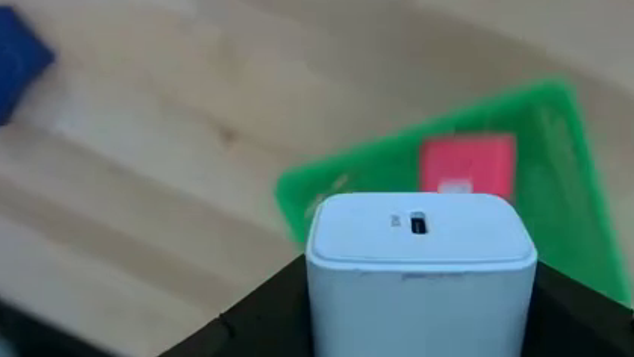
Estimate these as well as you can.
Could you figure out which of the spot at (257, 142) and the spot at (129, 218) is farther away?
spot at (129, 218)
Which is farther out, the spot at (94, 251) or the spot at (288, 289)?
spot at (94, 251)
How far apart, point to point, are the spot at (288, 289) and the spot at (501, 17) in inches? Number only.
6.4
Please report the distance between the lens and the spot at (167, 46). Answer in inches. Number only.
10.1
